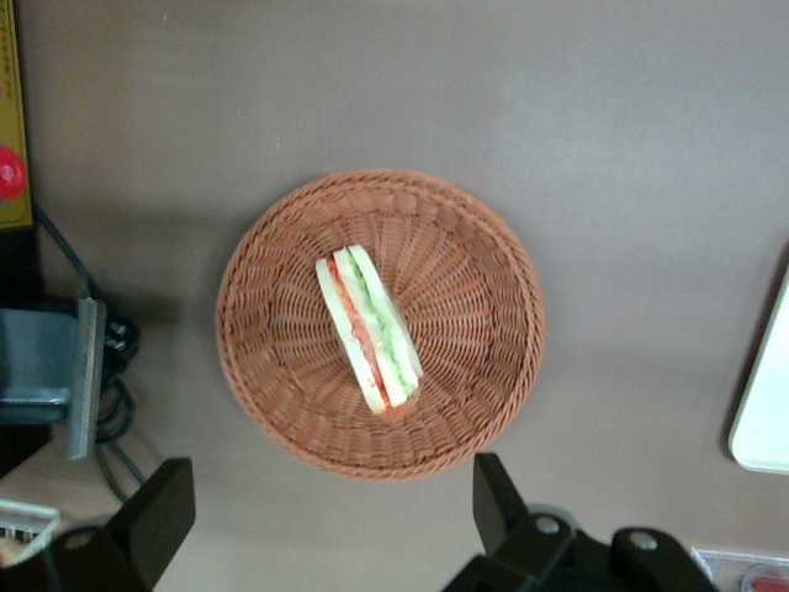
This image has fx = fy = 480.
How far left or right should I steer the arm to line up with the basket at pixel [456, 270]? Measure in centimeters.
6.9 to the right
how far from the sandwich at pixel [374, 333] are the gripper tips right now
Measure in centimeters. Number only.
21.8
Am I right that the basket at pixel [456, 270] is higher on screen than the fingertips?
yes
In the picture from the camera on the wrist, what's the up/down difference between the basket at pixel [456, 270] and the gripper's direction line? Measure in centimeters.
3.4 up
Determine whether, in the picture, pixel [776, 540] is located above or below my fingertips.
below
